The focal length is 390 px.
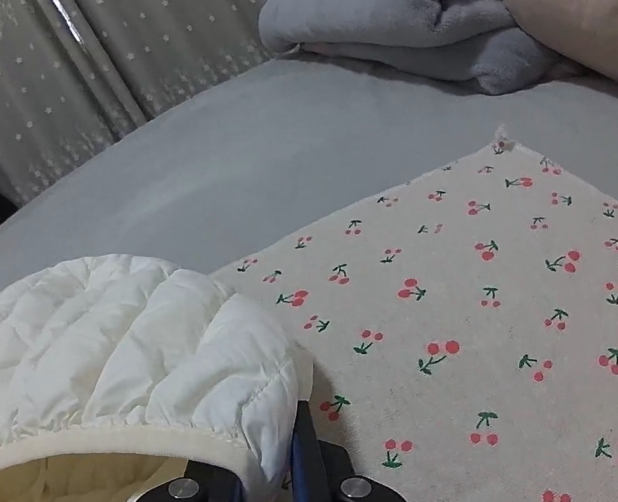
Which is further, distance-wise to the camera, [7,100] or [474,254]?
[7,100]

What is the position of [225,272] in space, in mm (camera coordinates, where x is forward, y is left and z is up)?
(232, 50, -13)

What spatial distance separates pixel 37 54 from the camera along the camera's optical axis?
52.11 inches

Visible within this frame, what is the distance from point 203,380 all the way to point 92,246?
0.331 metres

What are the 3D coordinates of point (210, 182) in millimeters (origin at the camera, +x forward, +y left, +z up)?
(373, 96, 69)

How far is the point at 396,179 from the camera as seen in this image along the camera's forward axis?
25.5 centimetres

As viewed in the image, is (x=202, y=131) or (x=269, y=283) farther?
(x=202, y=131)

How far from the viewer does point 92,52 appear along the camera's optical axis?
1.438 meters

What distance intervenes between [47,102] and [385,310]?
1948 mm

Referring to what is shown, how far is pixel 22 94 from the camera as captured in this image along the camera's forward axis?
1.369m

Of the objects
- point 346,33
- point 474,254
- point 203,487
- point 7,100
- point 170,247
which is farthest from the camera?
point 7,100

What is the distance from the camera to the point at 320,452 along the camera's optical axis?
87 millimetres

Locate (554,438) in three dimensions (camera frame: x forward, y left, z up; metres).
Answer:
(0.095, -0.081, -0.055)

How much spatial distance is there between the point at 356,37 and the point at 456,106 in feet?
0.607

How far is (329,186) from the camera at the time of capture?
278 millimetres

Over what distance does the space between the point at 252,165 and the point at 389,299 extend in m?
0.242

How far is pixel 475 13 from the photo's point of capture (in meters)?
0.308

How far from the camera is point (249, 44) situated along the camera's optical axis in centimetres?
169.5

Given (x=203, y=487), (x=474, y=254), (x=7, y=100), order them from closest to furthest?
(x=203, y=487), (x=474, y=254), (x=7, y=100)

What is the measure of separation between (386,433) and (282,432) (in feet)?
0.144

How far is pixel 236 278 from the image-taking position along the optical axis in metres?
0.222

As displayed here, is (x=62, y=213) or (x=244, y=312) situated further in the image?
(x=62, y=213)

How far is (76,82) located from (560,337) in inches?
77.88
